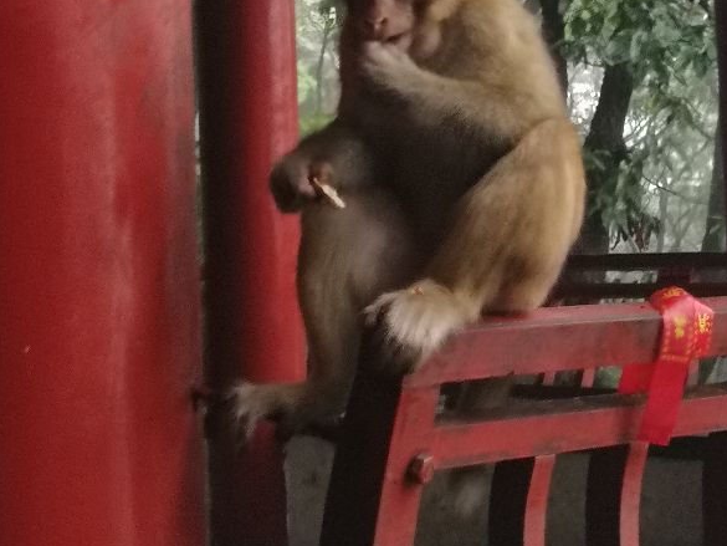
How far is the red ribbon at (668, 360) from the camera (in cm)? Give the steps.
Opposite edges: (693, 296), (638, 439)
Physical size: about 23.8 cm
Apparent size = sqrt((693 - 638)^2 + (439 - 296)^2) = 153 px
Focal length: about 1700 px
Depth = focal length * physical size / apparent size = 1700 * 23.8 / 153 = 264.4 cm
